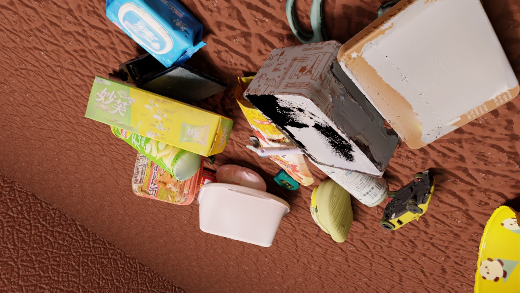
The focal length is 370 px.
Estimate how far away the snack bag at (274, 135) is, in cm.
62.6
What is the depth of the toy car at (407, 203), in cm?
63.2
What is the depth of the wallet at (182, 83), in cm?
63.2
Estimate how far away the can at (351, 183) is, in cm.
63.7
